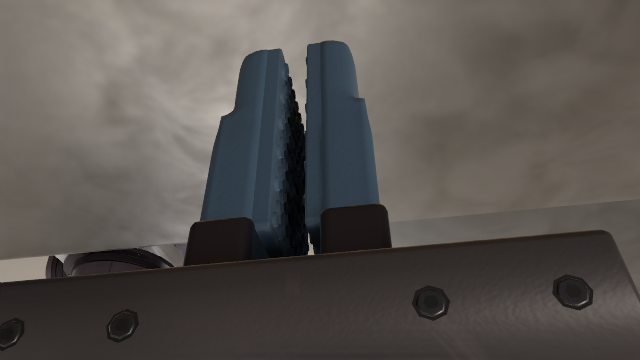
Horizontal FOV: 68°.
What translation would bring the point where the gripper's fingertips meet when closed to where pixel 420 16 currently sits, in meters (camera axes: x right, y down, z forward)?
(0.057, -0.066, 0.122)

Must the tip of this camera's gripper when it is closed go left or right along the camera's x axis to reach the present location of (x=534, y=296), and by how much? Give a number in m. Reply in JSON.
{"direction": "right", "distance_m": 0.031}

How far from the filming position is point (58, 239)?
0.423 metres

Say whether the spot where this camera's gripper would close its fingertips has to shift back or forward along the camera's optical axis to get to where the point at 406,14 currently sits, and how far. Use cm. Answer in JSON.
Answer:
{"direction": "forward", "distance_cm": 12.1}

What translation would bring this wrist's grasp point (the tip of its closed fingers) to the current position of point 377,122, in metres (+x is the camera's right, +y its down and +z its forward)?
(0.041, -0.017, 0.183)

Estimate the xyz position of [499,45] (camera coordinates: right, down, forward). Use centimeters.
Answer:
(10.1, -7.6, 26.6)

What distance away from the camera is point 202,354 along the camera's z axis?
0.063 meters

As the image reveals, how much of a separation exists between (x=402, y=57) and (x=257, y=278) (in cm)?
22.7

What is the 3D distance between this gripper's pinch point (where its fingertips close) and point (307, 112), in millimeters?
31

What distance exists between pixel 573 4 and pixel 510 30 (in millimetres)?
32

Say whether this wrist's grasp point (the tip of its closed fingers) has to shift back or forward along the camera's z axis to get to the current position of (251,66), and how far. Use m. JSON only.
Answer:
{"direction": "back", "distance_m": 0.018}

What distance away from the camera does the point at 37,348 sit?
2.64 inches

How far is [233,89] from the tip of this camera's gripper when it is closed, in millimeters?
170

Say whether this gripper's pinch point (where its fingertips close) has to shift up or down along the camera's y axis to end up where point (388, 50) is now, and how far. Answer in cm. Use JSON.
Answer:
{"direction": "up", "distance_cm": 5.2}

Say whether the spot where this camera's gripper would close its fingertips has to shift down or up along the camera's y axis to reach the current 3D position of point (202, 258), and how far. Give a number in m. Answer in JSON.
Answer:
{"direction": "down", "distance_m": 0.034}

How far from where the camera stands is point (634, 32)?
0.853 ft

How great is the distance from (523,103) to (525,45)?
4.6 centimetres

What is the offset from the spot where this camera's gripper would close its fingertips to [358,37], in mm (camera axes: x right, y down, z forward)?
(25, -57, 131)

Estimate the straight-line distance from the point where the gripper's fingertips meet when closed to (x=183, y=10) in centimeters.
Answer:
15.2

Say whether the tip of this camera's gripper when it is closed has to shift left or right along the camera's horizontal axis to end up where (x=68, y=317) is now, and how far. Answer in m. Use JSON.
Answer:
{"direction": "left", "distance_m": 0.034}
